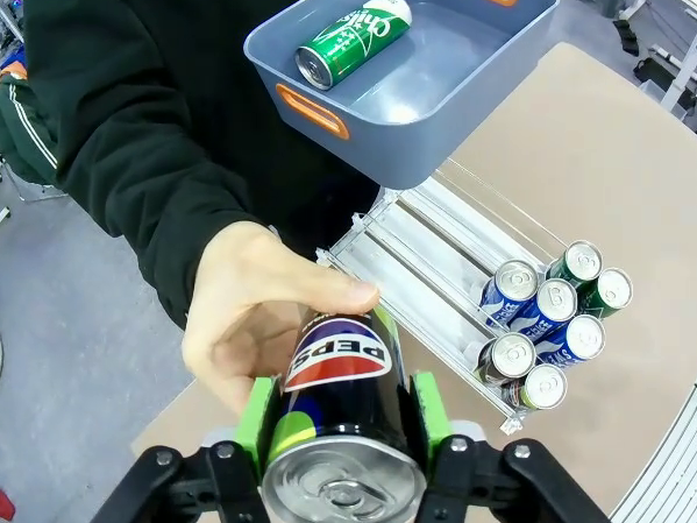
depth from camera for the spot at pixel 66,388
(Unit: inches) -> 59.3
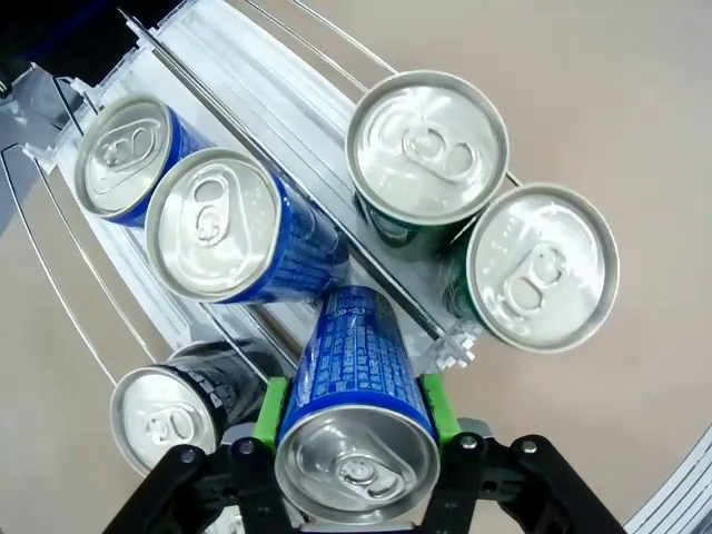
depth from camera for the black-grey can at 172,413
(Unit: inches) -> 5.5
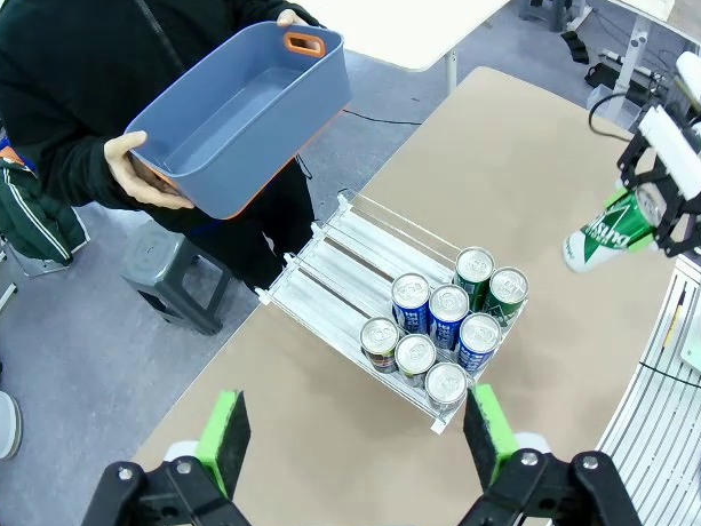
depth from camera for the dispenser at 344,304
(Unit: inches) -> 26.8
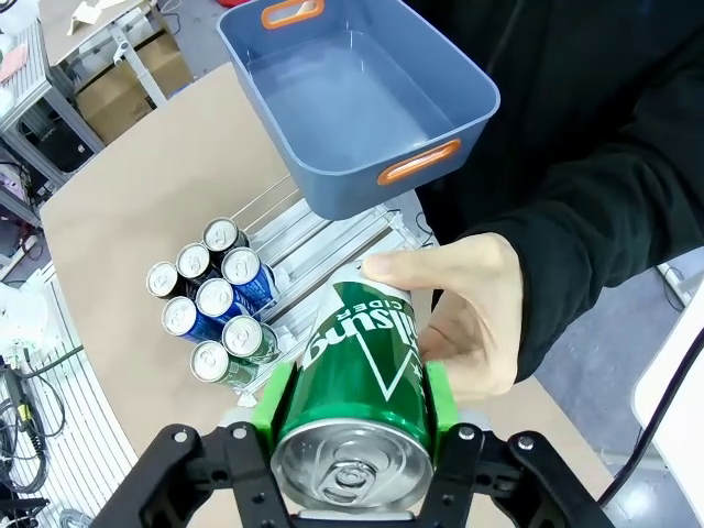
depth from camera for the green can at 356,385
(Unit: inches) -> 4.4
